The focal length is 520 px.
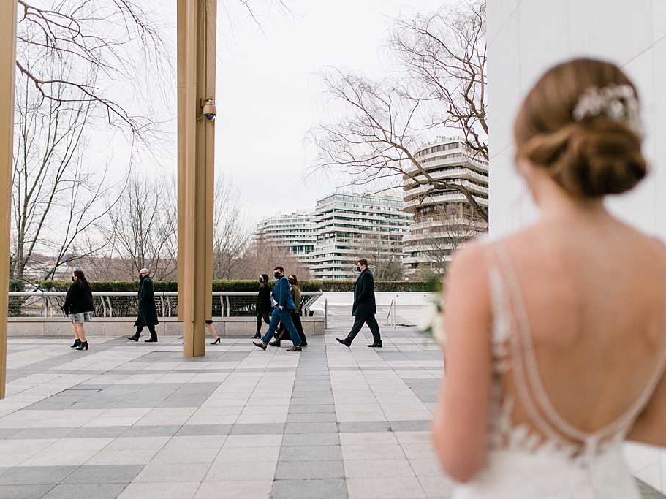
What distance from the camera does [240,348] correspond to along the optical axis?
12.4m

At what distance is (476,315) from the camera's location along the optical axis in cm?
102

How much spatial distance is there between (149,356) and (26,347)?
3927 mm

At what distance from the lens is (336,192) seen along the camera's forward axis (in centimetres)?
1692

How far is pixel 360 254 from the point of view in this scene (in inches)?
2396

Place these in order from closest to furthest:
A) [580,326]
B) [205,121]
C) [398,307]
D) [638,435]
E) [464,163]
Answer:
1. [580,326]
2. [638,435]
3. [205,121]
4. [464,163]
5. [398,307]

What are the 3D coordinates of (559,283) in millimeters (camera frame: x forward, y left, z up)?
(1018, -444, -67)

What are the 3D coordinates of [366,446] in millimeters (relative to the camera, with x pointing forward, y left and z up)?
(4883, -314, -1838)

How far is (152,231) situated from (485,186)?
16857mm

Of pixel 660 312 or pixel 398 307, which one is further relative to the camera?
pixel 398 307

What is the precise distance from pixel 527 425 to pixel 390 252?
190ft

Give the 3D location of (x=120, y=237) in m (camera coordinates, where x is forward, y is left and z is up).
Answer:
(26.06, 10.50, 0.58)

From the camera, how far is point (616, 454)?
4.02ft

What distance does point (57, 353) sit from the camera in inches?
463

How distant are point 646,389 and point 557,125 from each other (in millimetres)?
639

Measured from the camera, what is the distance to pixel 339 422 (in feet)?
18.8

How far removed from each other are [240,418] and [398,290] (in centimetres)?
3725

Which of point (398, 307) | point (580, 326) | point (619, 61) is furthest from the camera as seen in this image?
point (398, 307)

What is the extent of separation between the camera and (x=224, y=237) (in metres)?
29.5

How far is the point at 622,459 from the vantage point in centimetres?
125

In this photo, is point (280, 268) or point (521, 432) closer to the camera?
point (521, 432)

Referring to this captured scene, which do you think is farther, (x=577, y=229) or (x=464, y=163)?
(x=464, y=163)

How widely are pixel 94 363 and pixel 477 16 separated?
12.2 metres
